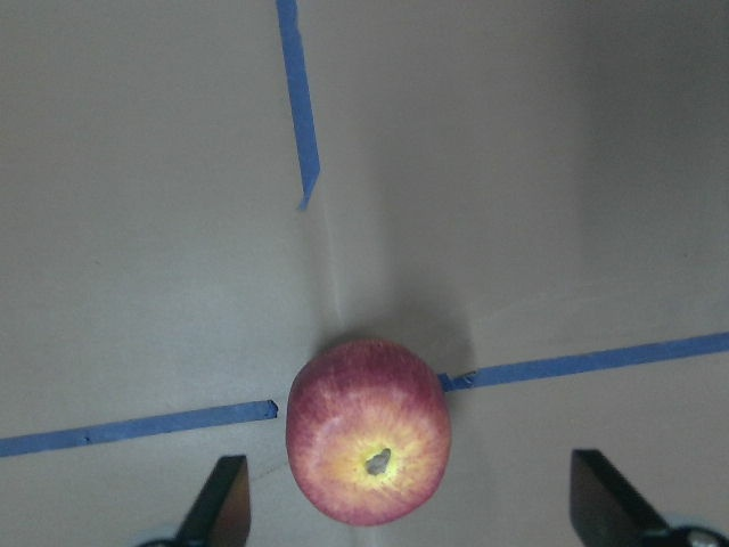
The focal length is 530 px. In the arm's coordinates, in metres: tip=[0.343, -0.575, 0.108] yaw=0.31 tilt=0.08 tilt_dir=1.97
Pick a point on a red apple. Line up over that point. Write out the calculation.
Red apple: at (368, 422)
Where the gripper would land: (397, 413)
Offset right in the image ≈ -0.012 m
Offset up in the image ≈ -0.002 m
Image right, in the arm's axes = (cos(yaw), sin(yaw)) = (cos(0.31), sin(0.31)) = (0.952, 0.305)
Image up, in the arm's axes = (-sin(yaw), cos(yaw)) = (-0.305, 0.952)
Move = offset right · image right + offset up · image up = -0.012 · (0.952, 0.305) + (-0.002) · (-0.305, 0.952) = (-0.011, -0.006) m
Goal = tip + move = (0.343, -0.575) + (-0.011, -0.006) = (0.332, -0.581) m
Distance to move = √((-0.011)² + (-0.006)²) = 0.013 m
Lined up already (within 0.02 m)? 0.013 < 0.02, so yes
